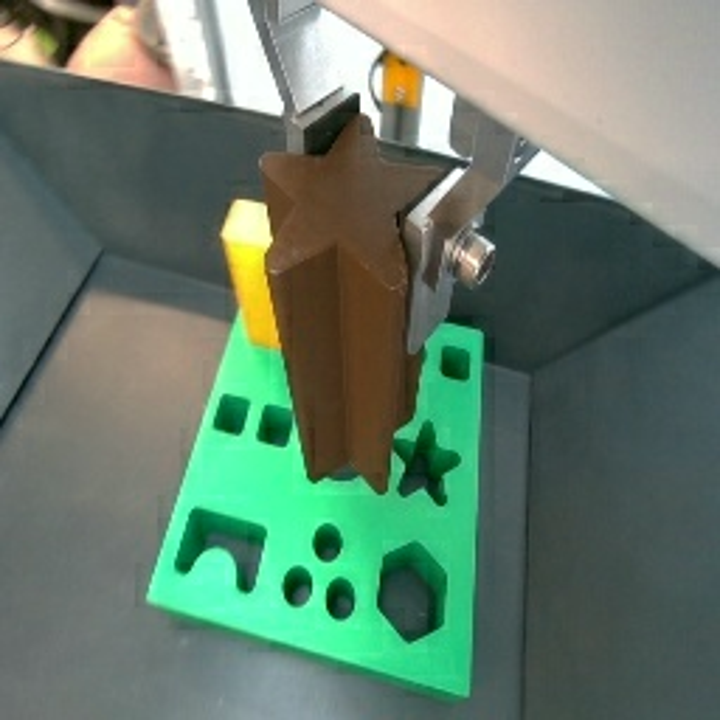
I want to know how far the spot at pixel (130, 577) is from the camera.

36.3cm

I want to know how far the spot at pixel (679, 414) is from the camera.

32.2cm

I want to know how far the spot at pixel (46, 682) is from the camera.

33.1cm

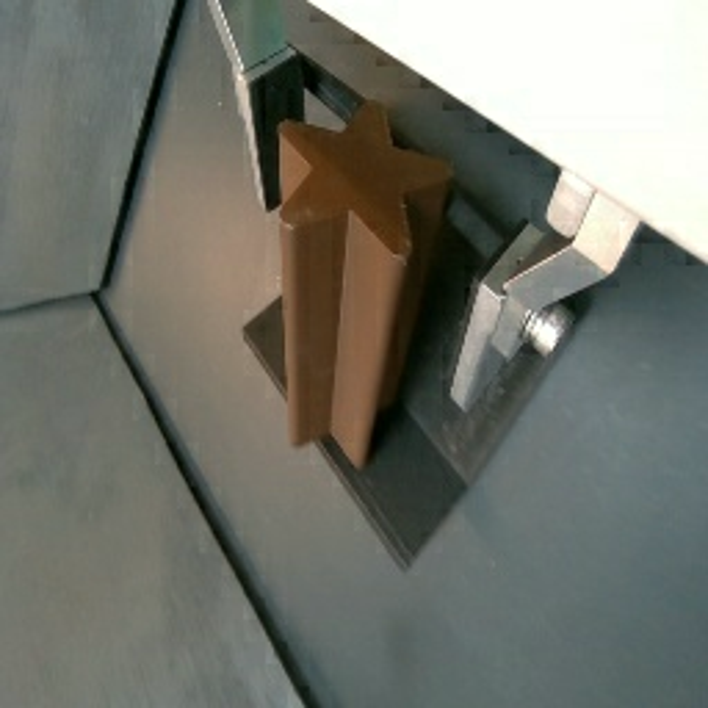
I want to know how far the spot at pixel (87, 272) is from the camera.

35.4cm

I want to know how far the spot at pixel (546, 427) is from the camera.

18.0cm

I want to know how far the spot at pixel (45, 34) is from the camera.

28.7cm

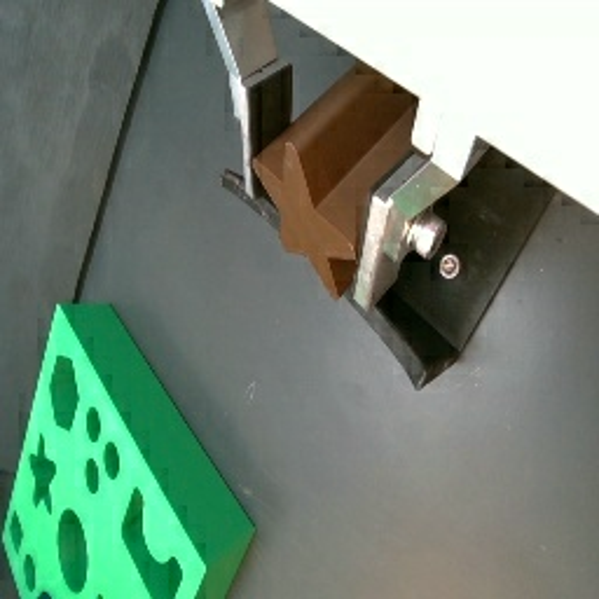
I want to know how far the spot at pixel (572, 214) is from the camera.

16.6cm

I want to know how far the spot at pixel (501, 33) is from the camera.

6.1cm

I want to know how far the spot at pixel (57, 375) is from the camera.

33.9cm

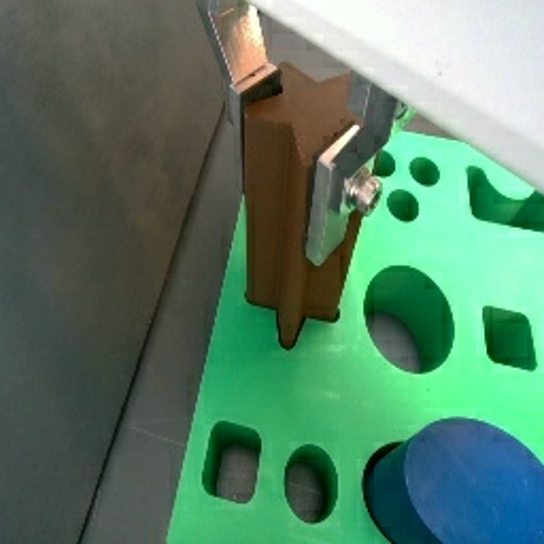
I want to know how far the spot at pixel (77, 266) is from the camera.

20.9cm

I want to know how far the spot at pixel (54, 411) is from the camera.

19.0cm

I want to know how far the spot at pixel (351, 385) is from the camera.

17.8cm

